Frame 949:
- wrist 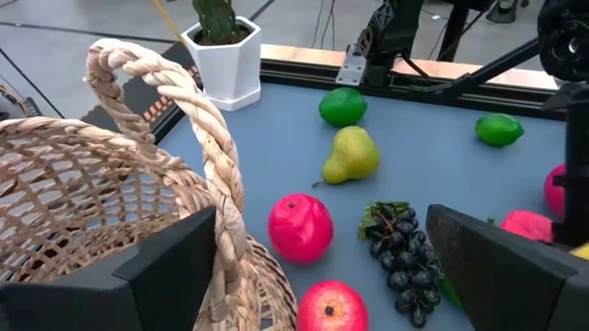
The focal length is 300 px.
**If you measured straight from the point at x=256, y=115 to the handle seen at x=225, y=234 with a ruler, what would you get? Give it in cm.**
52.4 centimeters

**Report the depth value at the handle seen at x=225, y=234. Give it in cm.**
9.4 centimeters

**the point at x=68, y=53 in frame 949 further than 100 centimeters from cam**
yes

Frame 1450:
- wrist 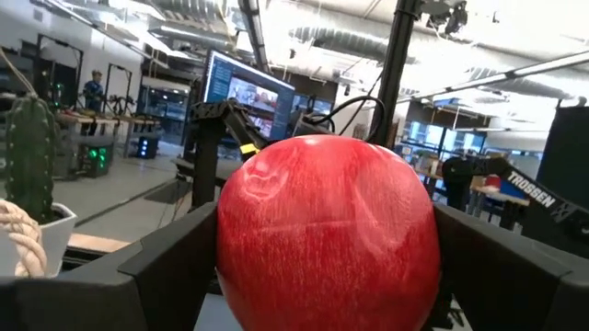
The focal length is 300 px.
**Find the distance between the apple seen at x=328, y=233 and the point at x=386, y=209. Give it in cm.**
1.9 centimeters

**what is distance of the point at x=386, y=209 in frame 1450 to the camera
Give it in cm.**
8.6 centimeters

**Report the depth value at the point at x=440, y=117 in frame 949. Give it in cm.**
57.1 centimeters

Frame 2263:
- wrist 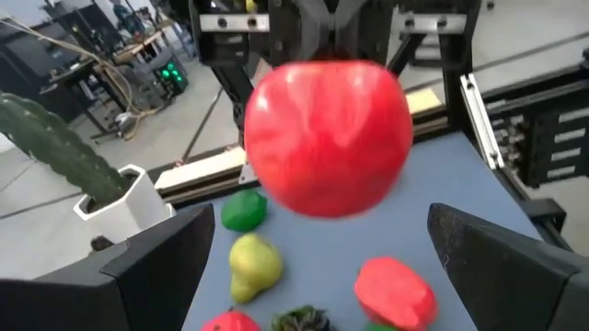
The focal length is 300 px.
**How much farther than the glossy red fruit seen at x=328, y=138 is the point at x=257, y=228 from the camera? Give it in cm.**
42.5 centimeters

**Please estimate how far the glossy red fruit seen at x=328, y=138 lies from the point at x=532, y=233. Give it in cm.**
36.8 centimeters

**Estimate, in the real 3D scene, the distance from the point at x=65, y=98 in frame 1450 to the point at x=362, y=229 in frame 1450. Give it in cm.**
577.9 centimeters

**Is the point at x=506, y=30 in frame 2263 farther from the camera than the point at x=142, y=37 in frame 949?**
no

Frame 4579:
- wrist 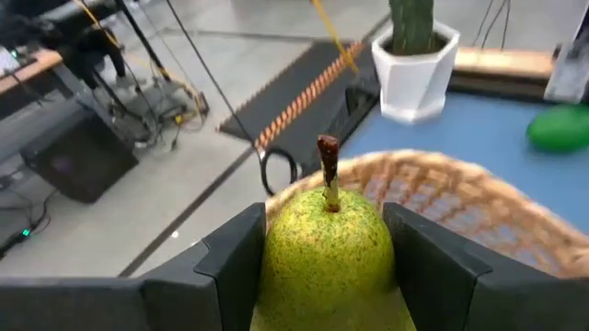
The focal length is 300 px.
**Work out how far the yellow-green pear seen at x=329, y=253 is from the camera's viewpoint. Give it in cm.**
8.2 centimeters

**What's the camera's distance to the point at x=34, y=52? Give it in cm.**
201.7 centimeters

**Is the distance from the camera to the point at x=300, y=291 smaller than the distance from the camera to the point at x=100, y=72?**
yes

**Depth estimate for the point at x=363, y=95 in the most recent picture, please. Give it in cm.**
65.3 centimeters

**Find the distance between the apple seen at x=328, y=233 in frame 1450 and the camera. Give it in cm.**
8.1 centimeters

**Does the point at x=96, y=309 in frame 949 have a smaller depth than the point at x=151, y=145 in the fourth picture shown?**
yes

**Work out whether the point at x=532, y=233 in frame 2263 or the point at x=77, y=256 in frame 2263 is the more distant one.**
the point at x=77, y=256 in frame 2263

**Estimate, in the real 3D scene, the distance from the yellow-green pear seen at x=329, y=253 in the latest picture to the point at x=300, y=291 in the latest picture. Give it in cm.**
1.3 centimeters

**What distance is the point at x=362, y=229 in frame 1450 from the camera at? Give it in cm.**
8.2 centimeters

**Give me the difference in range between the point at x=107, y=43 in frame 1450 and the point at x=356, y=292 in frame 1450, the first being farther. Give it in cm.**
501.2 centimeters

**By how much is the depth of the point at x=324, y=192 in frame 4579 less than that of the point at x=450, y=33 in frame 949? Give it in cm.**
139.4 centimeters

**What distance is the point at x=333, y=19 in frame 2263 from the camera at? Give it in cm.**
13.8 centimeters

